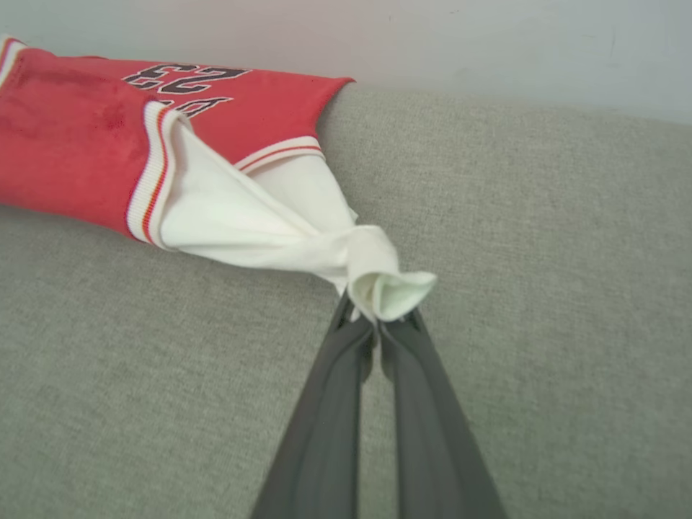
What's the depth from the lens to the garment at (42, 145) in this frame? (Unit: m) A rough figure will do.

~0.19 metres.

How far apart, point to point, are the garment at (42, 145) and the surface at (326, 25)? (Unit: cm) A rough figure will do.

~33 centimetres.

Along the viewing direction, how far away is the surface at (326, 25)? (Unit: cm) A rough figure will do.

~40 centimetres.

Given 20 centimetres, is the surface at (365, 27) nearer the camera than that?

No.

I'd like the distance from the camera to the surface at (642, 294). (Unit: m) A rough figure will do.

~0.15 metres.

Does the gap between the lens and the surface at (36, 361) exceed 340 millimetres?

No.

